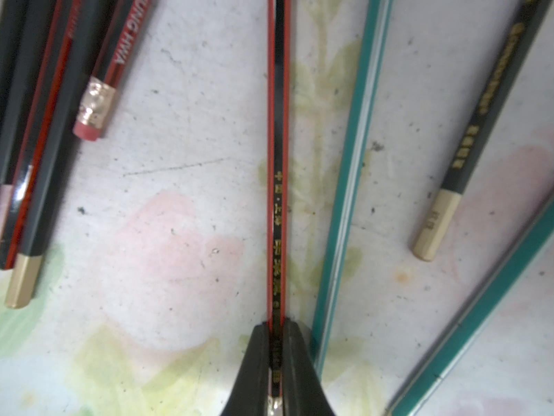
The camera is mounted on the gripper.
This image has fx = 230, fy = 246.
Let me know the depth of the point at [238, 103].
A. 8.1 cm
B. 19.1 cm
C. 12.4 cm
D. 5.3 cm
A. 8.1 cm
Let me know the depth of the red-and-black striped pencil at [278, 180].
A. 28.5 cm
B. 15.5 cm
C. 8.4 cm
C. 8.4 cm
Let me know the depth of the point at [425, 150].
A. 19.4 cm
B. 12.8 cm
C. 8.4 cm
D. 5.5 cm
C. 8.4 cm
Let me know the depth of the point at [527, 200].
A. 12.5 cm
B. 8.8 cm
B. 8.8 cm
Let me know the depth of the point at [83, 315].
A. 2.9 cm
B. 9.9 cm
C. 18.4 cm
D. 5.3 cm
B. 9.9 cm
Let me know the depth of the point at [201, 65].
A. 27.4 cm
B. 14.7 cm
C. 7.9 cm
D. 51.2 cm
C. 7.9 cm
